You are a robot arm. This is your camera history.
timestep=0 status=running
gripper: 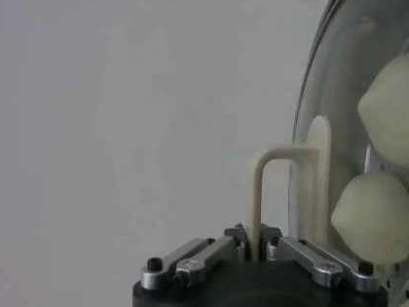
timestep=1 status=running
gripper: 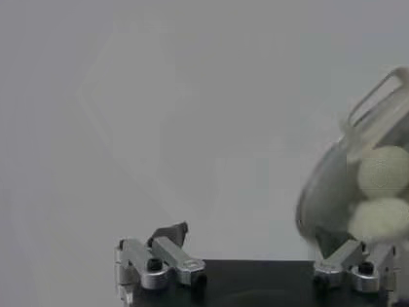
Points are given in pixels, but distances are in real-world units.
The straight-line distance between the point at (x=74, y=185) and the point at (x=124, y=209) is 10.9 cm.
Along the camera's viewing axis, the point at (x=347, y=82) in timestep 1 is 66.3 cm out.
